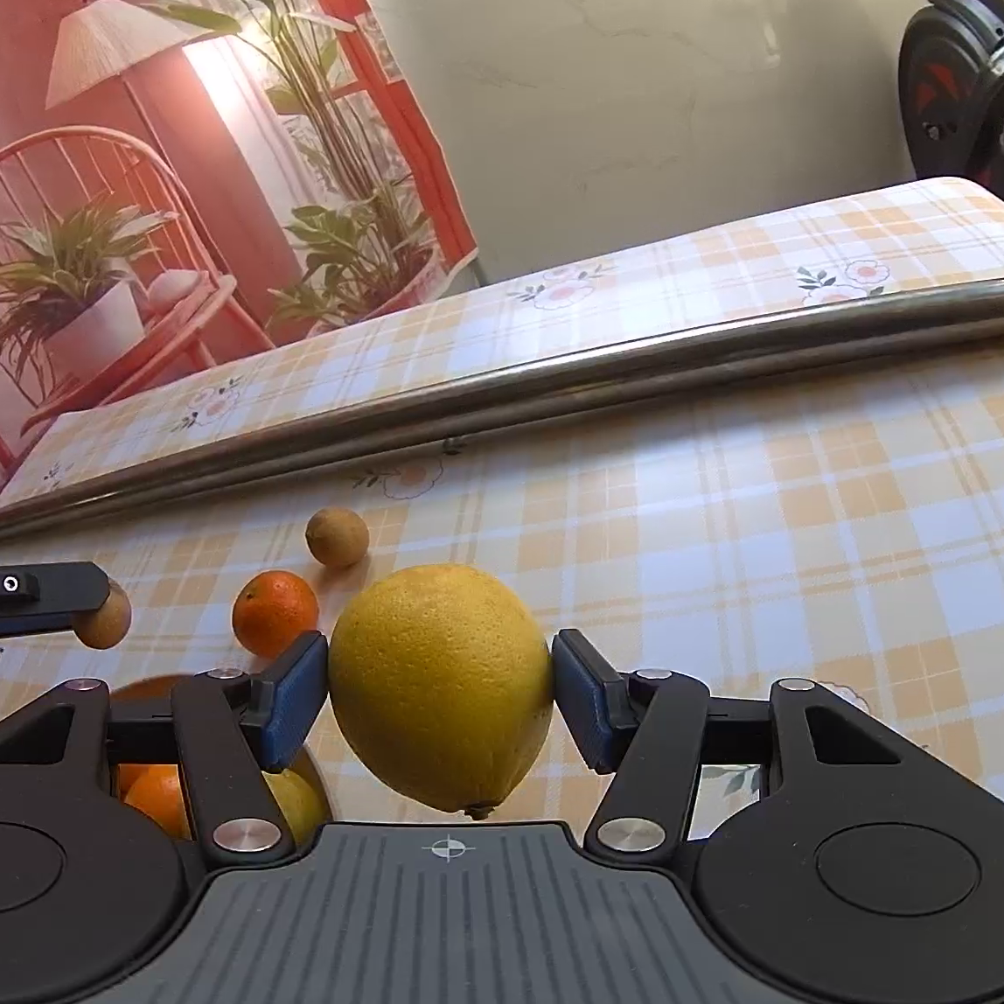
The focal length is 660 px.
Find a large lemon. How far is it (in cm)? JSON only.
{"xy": [441, 689], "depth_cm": 10.9}
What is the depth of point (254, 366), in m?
0.512
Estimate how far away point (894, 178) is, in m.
1.056
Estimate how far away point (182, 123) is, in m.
0.768
